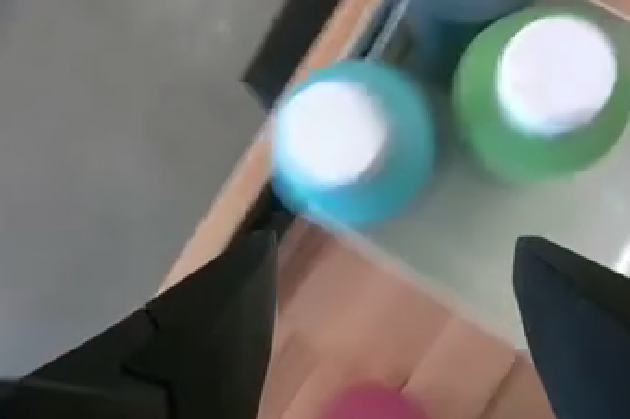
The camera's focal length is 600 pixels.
<question>Suppose something hits the green bottle @ (541, 93) on the side opposite the teal bottle @ (352, 147). Does the green bottle @ (541, 93) move right or left in the image?
(A) right (B) left</question>
<answer>B</answer>
<question>When passing the green bottle @ (541, 93) over to the teal bottle @ (352, 147), does the object travel leftward in the photo?
(A) no (B) yes</question>
<answer>B</answer>
